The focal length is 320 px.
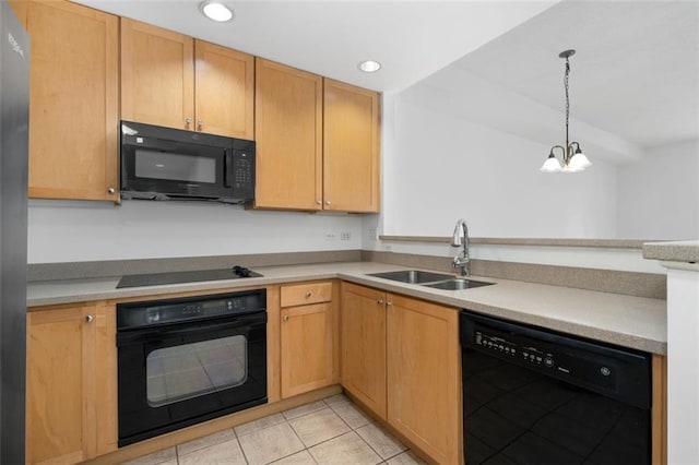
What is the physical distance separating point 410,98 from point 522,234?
105 inches

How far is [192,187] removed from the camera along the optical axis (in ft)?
6.30

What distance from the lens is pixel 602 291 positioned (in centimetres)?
142

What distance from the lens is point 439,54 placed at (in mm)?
2145

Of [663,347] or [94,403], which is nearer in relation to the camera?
[663,347]

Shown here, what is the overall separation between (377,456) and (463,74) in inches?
120

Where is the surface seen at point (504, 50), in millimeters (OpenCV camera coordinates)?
(1264, -1488, 2611)

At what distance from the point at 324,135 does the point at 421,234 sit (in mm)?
1542

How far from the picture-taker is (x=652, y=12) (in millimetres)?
2205

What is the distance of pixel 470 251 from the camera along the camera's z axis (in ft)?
6.72

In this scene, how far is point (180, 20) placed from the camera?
180 cm

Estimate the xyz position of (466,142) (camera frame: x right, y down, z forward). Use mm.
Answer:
(1420, -1090, 3861)

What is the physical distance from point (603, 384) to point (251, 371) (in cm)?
168

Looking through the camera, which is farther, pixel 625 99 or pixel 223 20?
pixel 625 99

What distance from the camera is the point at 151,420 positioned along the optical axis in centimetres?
161

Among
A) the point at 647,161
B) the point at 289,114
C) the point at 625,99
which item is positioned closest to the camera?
the point at 289,114

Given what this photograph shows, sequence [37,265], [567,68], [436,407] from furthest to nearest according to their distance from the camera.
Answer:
[567,68] → [37,265] → [436,407]

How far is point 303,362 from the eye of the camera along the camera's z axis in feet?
6.78

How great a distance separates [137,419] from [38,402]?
1.32 ft

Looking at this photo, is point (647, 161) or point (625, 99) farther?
point (647, 161)

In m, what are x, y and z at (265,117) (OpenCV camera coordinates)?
(-0.59, -0.81, 2.24)

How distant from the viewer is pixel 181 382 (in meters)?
1.71

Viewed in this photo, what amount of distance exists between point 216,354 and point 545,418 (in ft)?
5.18
